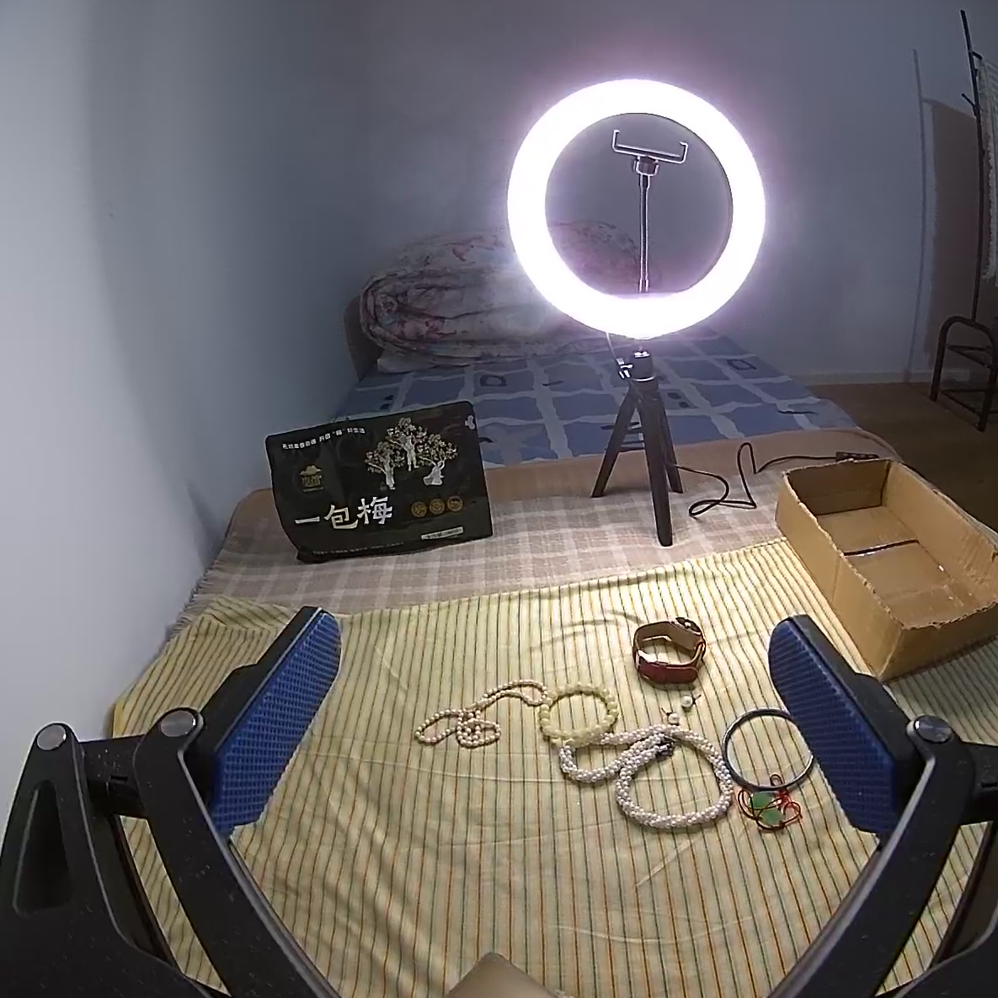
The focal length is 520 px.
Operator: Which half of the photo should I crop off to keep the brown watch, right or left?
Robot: left
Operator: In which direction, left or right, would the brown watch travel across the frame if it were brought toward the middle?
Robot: left
